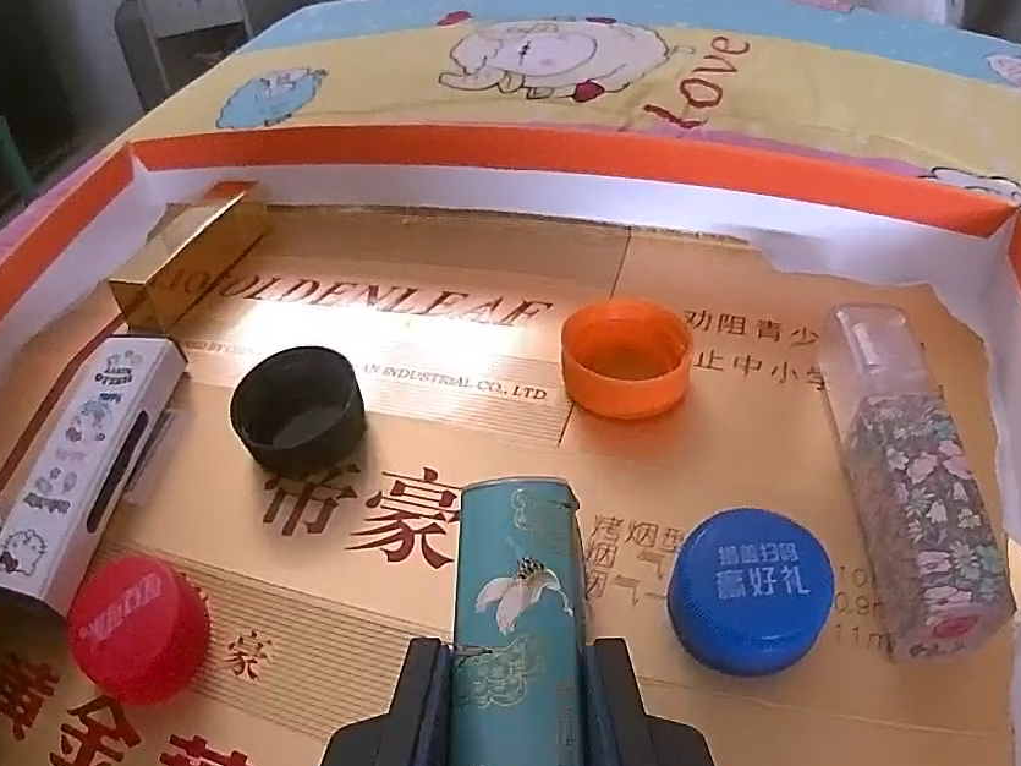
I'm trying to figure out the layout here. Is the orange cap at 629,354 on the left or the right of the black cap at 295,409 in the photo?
right
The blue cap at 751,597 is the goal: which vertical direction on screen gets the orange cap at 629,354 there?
down
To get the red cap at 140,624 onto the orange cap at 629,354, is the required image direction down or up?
up
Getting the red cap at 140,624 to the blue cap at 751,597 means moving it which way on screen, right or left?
right
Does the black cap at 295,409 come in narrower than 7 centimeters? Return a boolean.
true
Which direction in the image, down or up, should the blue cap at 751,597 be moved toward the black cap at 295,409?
up
